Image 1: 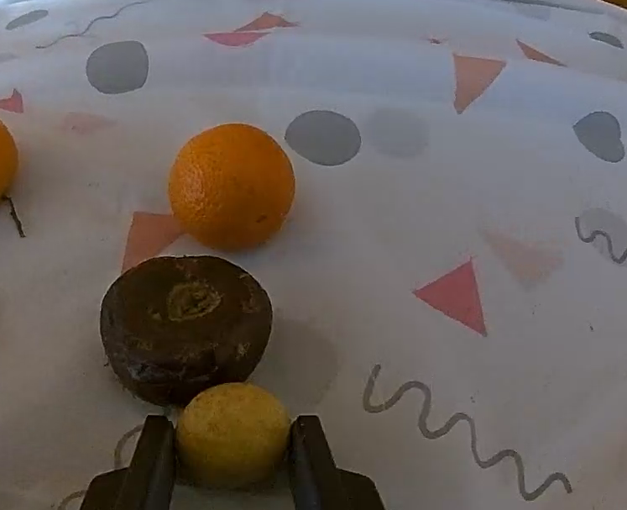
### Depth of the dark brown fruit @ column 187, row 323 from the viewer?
120 mm

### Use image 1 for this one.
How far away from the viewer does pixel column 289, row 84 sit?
218 mm

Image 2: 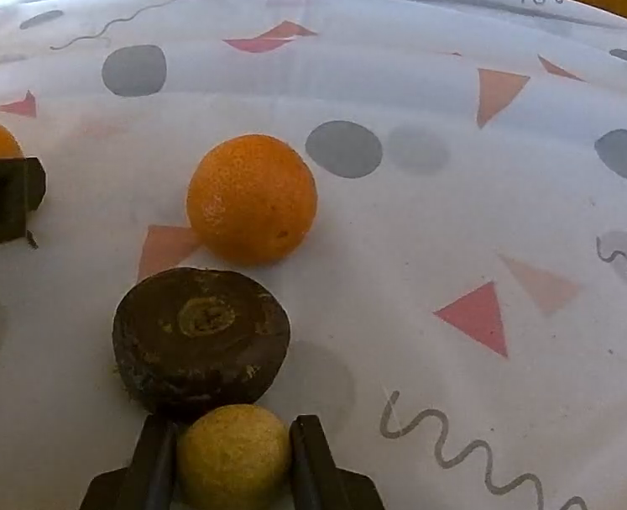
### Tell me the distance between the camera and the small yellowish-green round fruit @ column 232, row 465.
99 mm

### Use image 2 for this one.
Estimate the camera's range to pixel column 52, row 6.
291 mm

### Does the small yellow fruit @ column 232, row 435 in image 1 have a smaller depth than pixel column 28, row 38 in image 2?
yes

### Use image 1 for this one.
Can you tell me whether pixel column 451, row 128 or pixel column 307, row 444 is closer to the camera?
pixel column 307, row 444

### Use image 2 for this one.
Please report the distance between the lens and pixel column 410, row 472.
120 mm

